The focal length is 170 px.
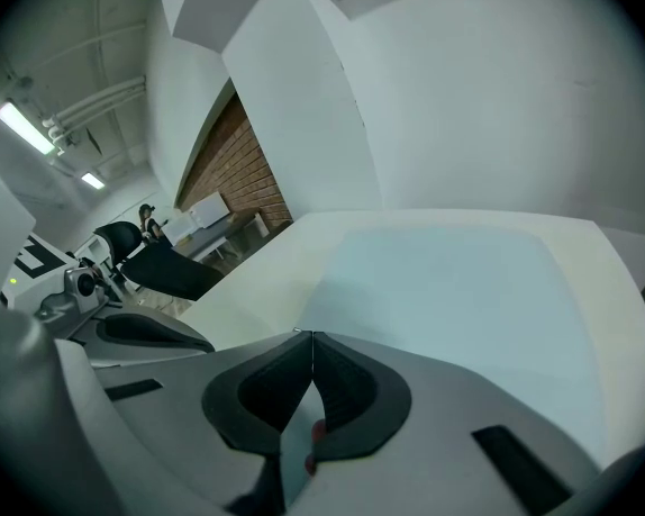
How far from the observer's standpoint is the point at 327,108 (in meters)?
0.325

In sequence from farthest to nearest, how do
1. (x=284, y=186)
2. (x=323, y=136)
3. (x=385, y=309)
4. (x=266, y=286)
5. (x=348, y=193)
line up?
(x=284, y=186), (x=348, y=193), (x=323, y=136), (x=266, y=286), (x=385, y=309)

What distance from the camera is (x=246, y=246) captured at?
111.9cm

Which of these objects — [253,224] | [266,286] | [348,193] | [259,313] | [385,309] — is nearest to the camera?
[385,309]

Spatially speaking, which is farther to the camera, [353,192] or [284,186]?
[284,186]

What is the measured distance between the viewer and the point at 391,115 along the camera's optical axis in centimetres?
31.2

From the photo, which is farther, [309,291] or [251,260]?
[251,260]

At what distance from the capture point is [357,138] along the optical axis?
342 millimetres

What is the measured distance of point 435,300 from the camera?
19.5 cm

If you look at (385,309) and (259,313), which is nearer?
(385,309)

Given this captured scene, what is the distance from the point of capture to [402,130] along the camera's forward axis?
324 millimetres

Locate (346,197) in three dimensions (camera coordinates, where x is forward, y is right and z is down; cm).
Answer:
(47.0, 7.1, -17.6)

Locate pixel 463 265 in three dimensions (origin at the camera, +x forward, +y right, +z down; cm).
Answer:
(21.3, 21.1, 1.4)

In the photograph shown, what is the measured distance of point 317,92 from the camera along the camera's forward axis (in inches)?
12.11

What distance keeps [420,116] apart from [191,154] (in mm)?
1675

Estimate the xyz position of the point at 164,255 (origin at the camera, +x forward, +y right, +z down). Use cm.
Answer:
(67.6, -80.5, -0.1)

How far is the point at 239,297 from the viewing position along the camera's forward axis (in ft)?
1.100

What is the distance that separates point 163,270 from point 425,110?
3.590 feet

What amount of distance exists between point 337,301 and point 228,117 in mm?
1187

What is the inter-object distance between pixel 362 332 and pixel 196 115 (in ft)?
4.481

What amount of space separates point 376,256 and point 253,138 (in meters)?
0.942

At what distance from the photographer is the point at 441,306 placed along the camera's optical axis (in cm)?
18.6

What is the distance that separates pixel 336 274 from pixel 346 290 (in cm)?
4.4
